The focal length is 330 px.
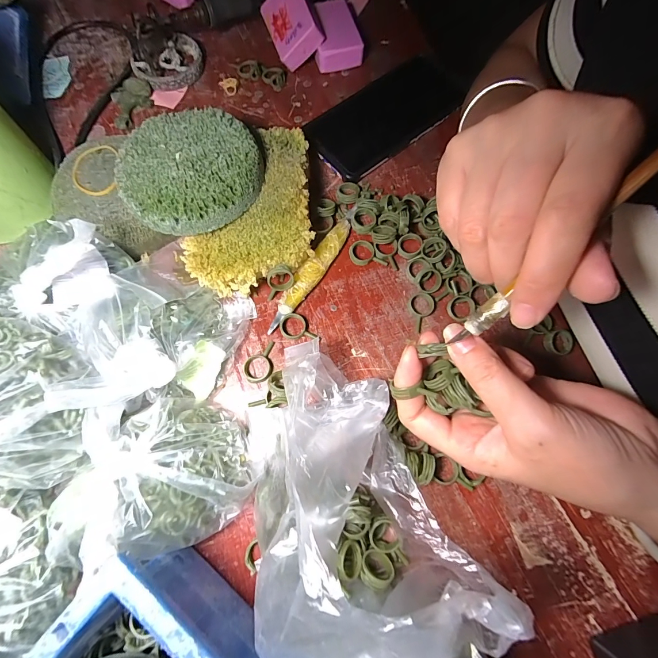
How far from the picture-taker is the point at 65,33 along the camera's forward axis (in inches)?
13.83

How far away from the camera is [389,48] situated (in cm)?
35.9

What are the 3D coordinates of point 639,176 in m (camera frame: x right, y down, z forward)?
(0.117, -0.057, 0.122)

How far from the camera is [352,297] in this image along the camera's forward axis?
0.894 ft

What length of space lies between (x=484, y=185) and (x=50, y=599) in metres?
0.309

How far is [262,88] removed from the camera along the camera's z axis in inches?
13.17

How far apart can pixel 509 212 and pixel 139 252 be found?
0.268 metres

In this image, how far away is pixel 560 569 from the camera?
0.218 meters

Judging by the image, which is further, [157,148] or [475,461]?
[157,148]

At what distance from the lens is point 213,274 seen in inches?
9.65

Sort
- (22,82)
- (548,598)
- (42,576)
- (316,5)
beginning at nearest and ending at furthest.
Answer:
(42,576) < (548,598) < (22,82) < (316,5)

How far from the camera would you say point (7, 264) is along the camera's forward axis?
231 millimetres

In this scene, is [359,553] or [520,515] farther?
[520,515]

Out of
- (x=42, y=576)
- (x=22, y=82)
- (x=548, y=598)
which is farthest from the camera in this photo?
(x=22, y=82)

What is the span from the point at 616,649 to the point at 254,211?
1.188 feet

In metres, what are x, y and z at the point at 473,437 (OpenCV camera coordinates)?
(0.082, 0.062, 0.185)

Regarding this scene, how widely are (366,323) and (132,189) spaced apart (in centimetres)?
19.7

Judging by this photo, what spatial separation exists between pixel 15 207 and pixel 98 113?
131 millimetres

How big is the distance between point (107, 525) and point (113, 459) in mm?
34

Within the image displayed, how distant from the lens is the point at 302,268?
266mm

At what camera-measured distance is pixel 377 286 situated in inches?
10.83

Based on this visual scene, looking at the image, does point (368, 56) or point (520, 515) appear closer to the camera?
point (520, 515)

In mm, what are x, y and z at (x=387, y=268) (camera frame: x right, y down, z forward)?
(51, -52, 279)
